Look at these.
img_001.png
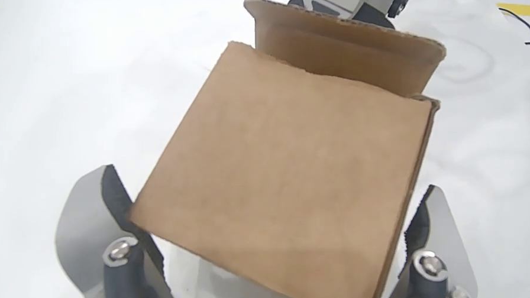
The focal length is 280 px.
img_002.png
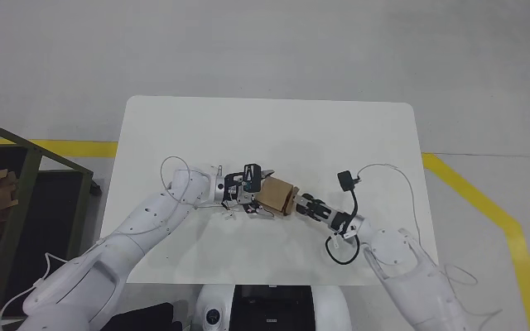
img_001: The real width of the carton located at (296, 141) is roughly 8.9 cm.
